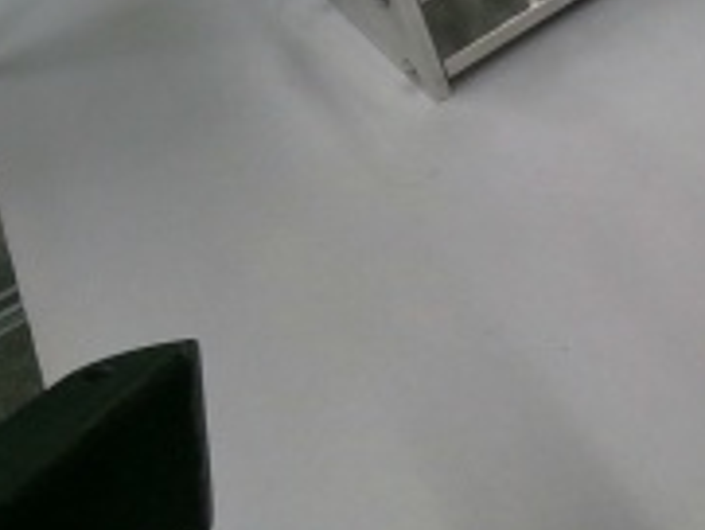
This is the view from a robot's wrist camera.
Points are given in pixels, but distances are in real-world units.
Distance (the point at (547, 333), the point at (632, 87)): 9.5 centimetres
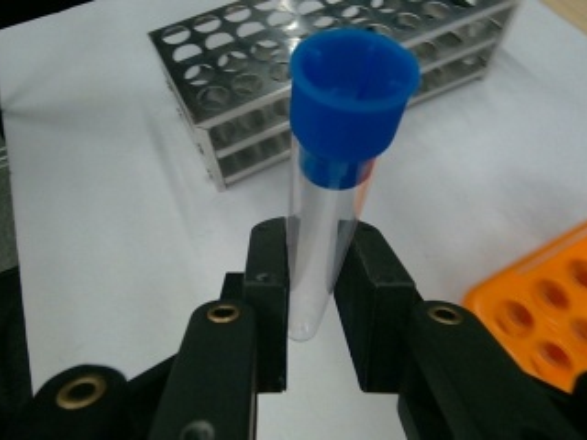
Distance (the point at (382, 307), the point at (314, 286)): 1.8 centimetres
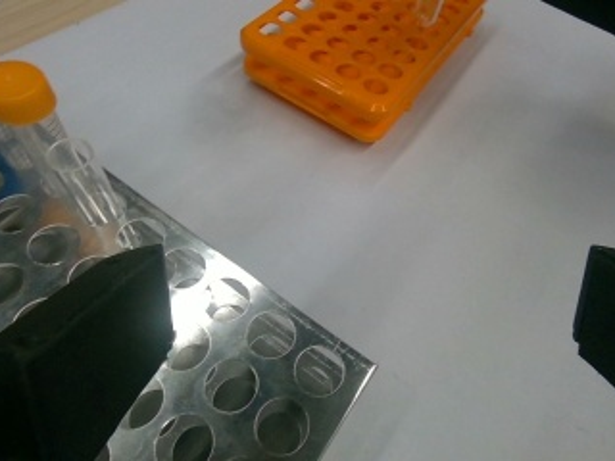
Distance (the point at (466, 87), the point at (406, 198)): 14.8 centimetres
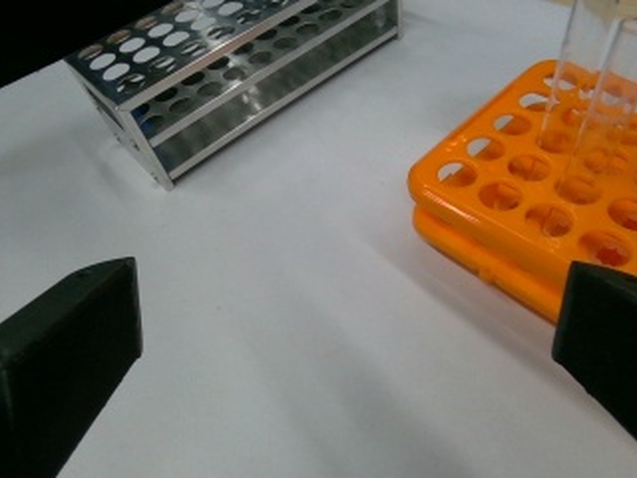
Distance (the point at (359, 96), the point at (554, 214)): 19.4 centimetres
